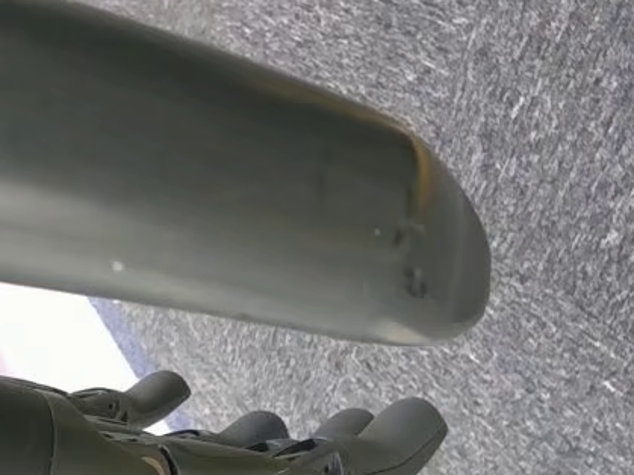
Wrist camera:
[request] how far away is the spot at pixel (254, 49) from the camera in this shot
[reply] About 102.5 centimeters from the camera.
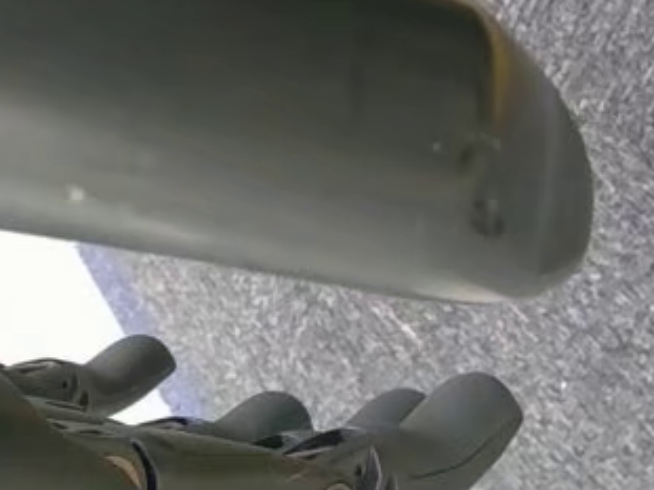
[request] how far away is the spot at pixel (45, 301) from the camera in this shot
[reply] About 172.3 centimeters from the camera.
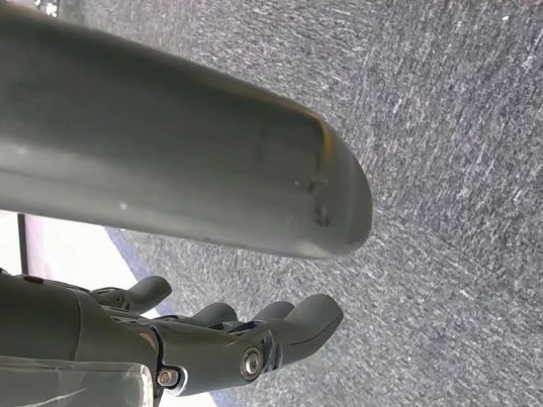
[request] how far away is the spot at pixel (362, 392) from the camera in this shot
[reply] About 87.7 centimeters from the camera.
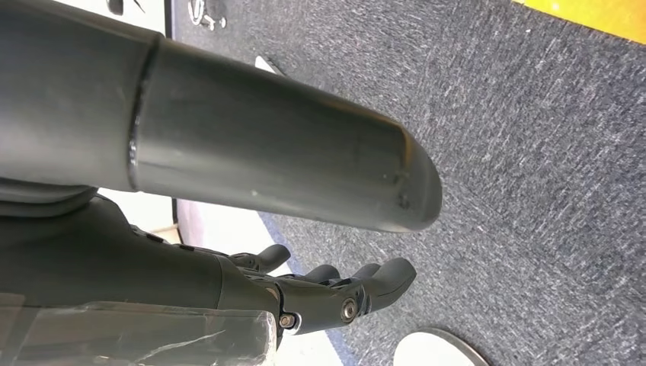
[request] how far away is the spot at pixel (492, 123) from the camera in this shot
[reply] About 63.7 centimeters from the camera.
